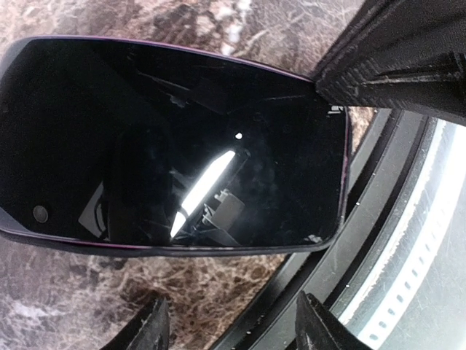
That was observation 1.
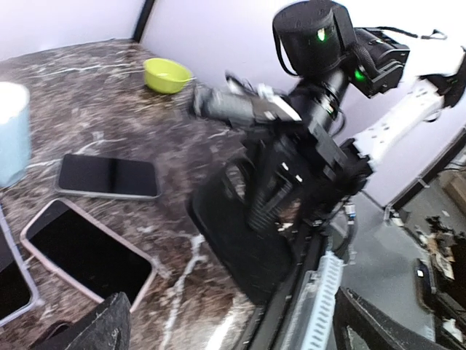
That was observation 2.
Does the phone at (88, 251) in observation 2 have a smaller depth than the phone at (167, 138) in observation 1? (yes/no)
no
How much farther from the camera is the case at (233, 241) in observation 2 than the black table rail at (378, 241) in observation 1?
94 millimetres
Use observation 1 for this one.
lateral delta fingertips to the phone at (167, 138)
22 millimetres left
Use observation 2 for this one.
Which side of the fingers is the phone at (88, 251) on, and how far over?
153 millimetres left
